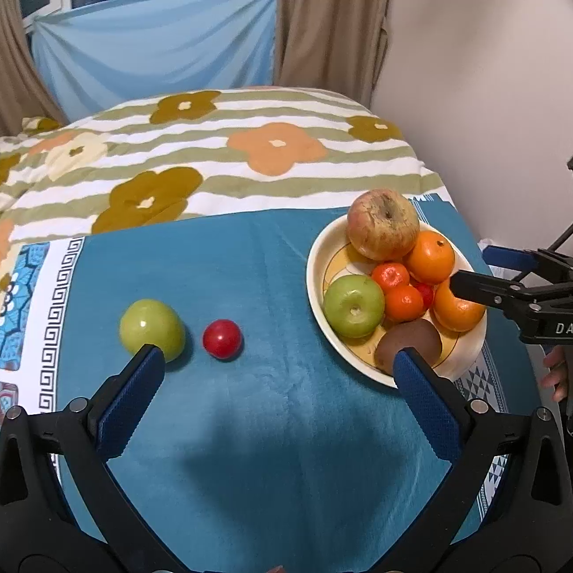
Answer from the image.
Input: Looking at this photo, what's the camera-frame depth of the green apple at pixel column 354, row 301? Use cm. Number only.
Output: 20.1
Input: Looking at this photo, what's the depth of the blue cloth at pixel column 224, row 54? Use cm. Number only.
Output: 103.1
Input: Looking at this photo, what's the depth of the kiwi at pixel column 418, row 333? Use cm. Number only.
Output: 19.8
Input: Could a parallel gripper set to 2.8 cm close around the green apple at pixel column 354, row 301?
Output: no
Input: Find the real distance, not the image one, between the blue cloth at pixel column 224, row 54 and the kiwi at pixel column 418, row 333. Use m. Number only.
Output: 1.465
